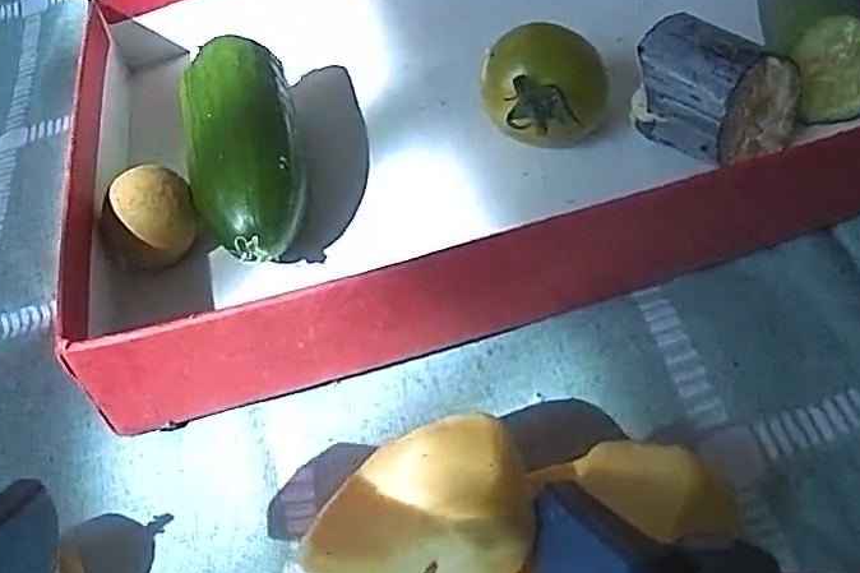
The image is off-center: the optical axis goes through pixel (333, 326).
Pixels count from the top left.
Roughly where is the cucumber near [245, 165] relative to the camera, in cm? Use x forward, y left, z up for the axes and give x, y, z. (24.2, 1.3, 2.5)
